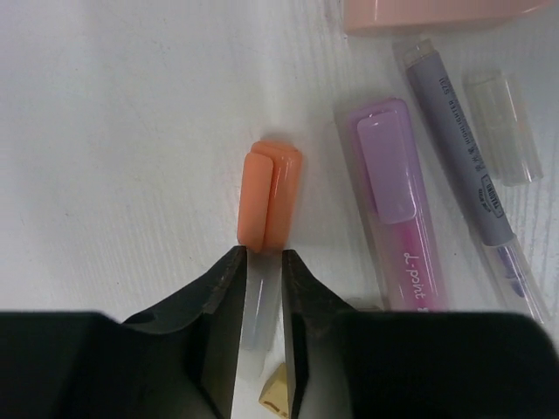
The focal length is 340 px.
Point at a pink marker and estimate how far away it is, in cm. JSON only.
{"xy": [385, 148], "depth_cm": 12.1}
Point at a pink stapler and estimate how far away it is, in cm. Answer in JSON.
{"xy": [365, 17], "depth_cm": 10.6}
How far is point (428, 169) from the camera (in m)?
0.135
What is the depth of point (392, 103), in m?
0.120
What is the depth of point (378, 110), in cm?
12.1
